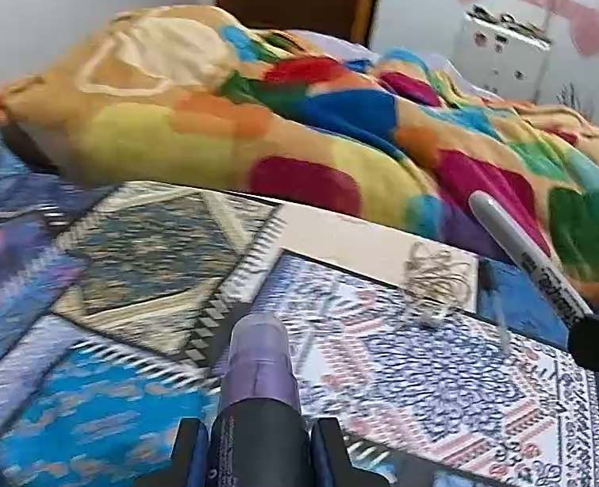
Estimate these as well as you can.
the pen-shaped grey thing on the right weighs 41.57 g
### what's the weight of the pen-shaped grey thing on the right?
it weighs 41.57 g.

### Looking at this photo, what's the depth of the colourful blanket @ <340, 134>? No need to be exact.
Around 63 cm.

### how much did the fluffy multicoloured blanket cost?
can't tell from the photo

### From the camera's point of view, is the patterned bedspread @ <102, 435> or the purple cap @ <260, 369> farther away?
The patterned bedspread.

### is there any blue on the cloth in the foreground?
yes, there is

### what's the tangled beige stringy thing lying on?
the patterned cloth

